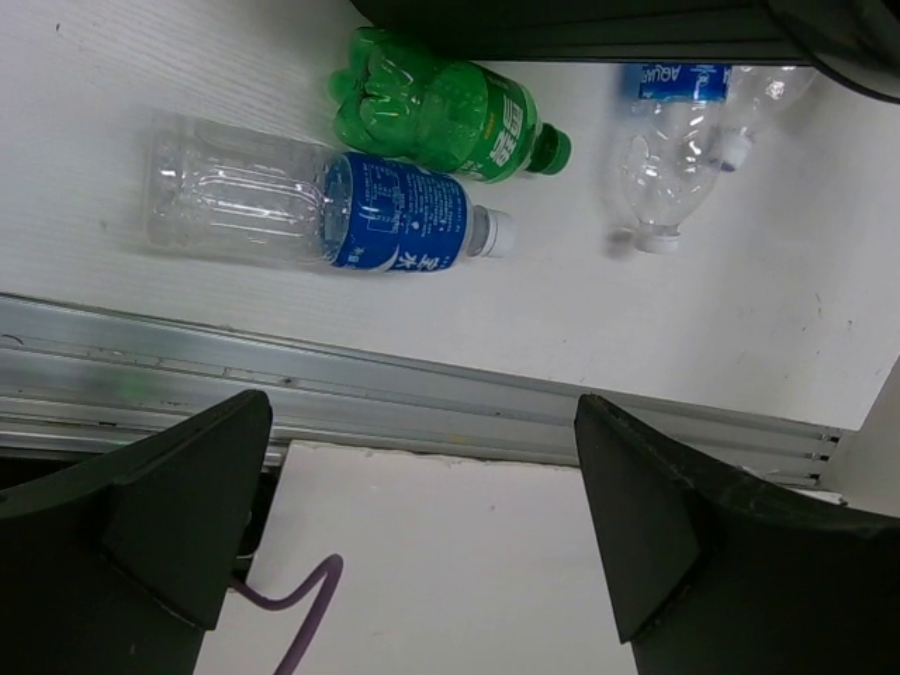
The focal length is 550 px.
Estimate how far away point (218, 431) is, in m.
0.12
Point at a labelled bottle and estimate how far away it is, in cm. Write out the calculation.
Location: (452, 116)
Endpoints: (431, 167), (470, 63)
Size in pixels = √((470 - 431)² + (167 - 63)²) = 111 px
Actual size ≈ 5.7 cm
Depth = focal length · actual size / size in pixels = 550 · 5.7 / 111 = 28.2 cm
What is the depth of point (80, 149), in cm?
27.3
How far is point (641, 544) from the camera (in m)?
0.10
